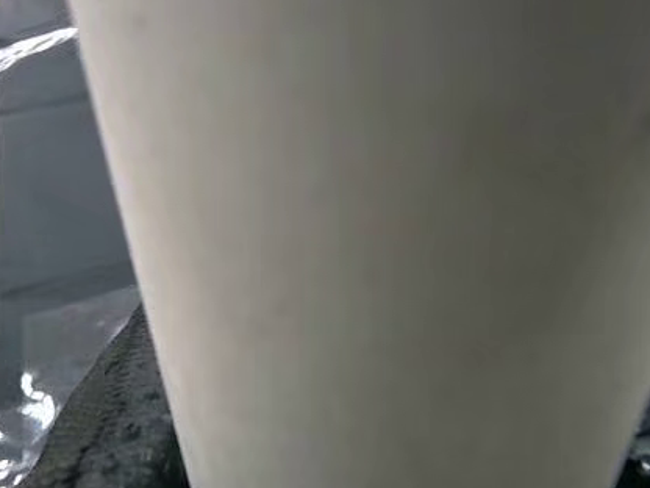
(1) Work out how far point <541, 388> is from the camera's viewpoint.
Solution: ~0.055 metres
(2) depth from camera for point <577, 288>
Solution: ~0.051 metres
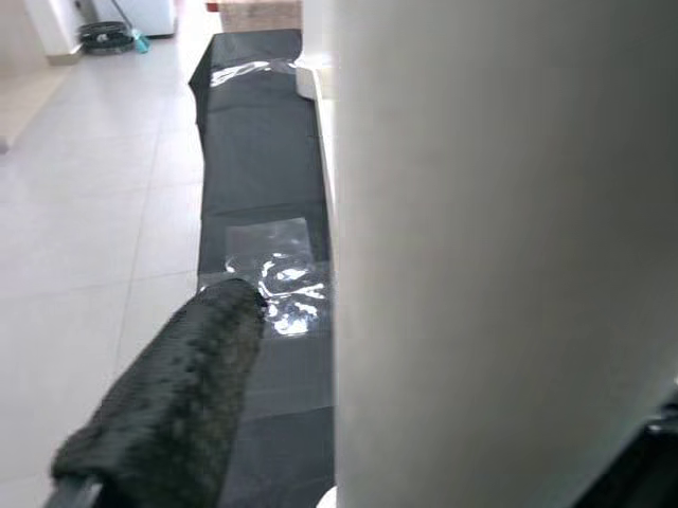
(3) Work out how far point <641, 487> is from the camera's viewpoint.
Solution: ~0.065 metres
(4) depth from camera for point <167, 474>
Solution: ~0.061 metres
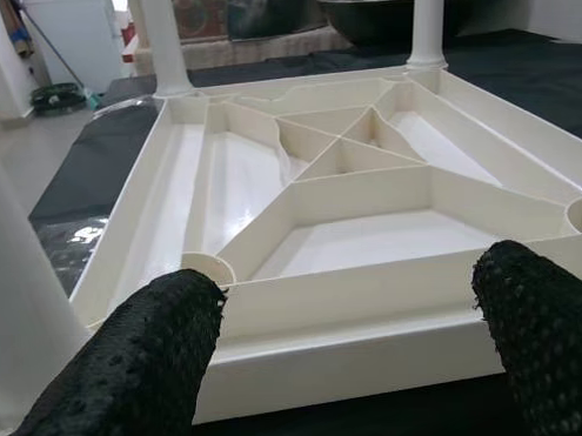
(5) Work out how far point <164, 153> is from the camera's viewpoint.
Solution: ~0.456 metres
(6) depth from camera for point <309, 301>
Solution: ~0.211 metres
